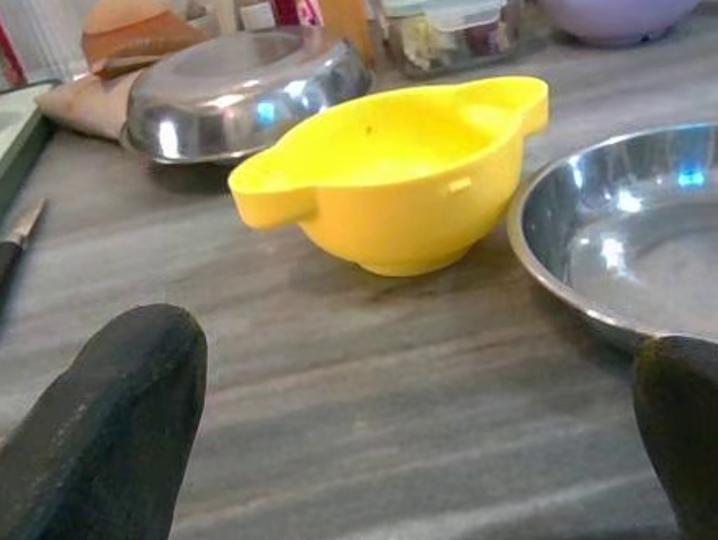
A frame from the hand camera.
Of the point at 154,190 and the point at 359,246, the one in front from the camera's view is the point at 359,246.
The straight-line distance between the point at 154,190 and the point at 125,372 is 37 cm.
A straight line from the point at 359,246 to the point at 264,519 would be 11 cm long.
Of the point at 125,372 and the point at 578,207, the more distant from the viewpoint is the point at 578,207.
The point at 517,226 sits 24 cm from the camera.
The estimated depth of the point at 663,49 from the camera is 46 cm.
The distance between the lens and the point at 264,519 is 19 cm.
